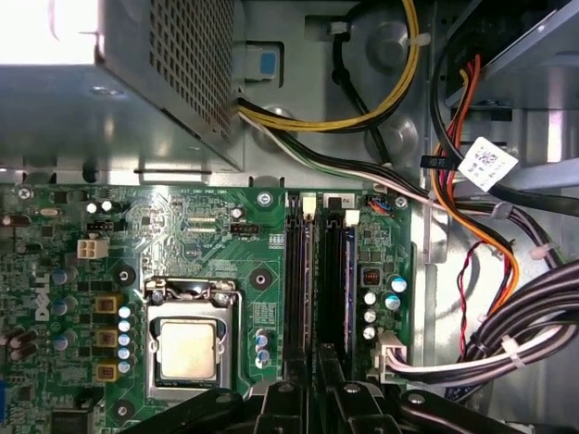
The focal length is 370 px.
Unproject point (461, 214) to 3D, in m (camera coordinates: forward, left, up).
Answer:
(0.175, -0.082, 0.001)

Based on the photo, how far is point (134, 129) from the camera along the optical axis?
0.103 m

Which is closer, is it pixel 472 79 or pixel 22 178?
pixel 472 79

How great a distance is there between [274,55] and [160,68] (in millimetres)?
139

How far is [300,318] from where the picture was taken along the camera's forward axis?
18.7cm

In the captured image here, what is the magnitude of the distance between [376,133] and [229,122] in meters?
0.083

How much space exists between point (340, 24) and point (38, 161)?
172mm

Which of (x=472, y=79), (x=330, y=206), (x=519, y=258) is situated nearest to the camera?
(x=472, y=79)

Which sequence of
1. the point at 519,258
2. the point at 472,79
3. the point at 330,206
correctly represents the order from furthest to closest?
1. the point at 519,258
2. the point at 330,206
3. the point at 472,79

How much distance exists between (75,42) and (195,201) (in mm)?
145

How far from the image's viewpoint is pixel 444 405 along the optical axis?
0.096 metres

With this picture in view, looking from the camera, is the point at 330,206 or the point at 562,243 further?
the point at 562,243

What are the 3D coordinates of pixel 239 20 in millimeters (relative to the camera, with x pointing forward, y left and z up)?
(186, 25, 100)

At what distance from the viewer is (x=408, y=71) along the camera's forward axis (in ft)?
0.521

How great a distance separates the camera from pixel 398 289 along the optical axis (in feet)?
0.620

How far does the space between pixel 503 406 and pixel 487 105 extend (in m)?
0.171

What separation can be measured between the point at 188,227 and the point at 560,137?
209 millimetres

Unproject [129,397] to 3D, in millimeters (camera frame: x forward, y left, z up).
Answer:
(199, 88, -99)

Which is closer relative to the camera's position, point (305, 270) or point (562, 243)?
point (305, 270)

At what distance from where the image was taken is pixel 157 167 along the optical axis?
193 mm

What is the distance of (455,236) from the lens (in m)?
0.204

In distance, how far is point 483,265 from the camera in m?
0.210

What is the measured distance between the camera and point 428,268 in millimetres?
203
